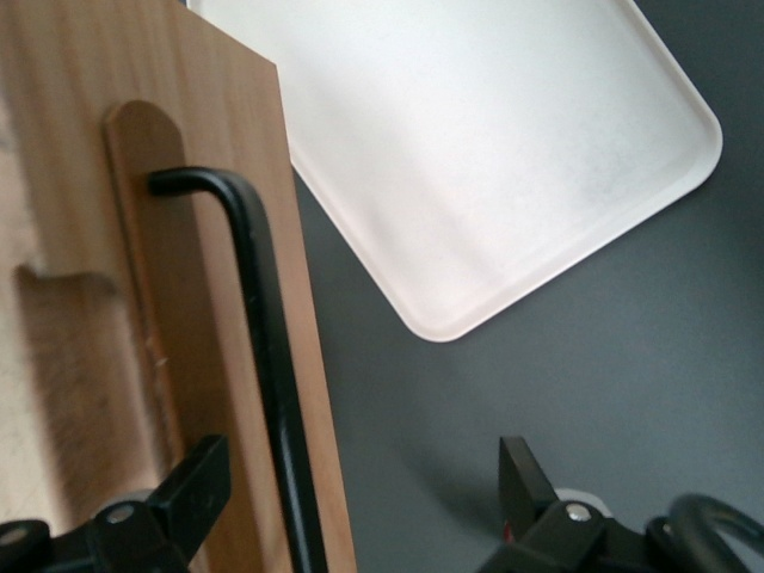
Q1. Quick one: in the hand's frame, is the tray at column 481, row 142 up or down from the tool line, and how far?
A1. Up: 0.139 m.

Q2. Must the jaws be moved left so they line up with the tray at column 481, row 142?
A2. No.

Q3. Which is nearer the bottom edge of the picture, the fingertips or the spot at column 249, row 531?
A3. The spot at column 249, row 531.

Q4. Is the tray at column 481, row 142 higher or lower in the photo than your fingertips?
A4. Higher.

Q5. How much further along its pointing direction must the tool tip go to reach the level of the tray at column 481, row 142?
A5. 0.224 m.

